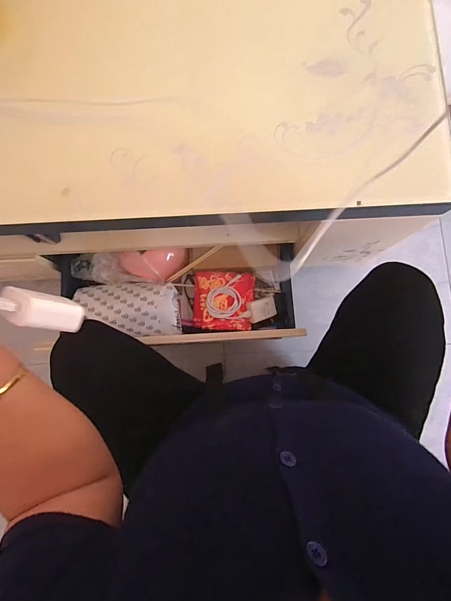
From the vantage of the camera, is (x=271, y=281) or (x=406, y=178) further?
(x=271, y=281)

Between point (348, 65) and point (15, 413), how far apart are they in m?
0.609

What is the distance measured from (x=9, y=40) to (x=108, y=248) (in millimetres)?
365

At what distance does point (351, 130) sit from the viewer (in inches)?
18.33

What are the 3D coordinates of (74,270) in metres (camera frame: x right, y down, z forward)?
(-0.321, -0.064, 0.672)

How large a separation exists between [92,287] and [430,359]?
632mm

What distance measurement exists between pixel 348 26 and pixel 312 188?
25.0cm

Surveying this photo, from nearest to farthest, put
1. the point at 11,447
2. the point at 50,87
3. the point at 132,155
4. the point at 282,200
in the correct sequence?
1. the point at 11,447
2. the point at 132,155
3. the point at 282,200
4. the point at 50,87

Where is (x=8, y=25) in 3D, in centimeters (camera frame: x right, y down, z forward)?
(-35.3, -44.8, 51.6)

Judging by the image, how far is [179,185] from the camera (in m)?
0.482

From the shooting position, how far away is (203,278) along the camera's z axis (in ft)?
2.198

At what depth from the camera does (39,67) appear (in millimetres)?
566

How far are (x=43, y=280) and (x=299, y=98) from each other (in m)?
0.575

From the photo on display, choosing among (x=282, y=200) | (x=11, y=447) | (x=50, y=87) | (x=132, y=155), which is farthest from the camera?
(x=50, y=87)

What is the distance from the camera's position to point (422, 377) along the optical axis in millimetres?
497

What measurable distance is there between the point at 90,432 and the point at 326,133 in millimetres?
498

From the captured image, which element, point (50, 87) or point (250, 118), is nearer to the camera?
point (250, 118)

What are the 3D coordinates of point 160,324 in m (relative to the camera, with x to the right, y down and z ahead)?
(-0.129, 0.049, 0.630)

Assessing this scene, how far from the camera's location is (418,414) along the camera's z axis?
485 mm

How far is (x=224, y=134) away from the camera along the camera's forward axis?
1.519 ft

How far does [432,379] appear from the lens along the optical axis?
488 mm

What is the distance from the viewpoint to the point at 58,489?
29.8 centimetres

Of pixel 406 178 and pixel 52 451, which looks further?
pixel 406 178
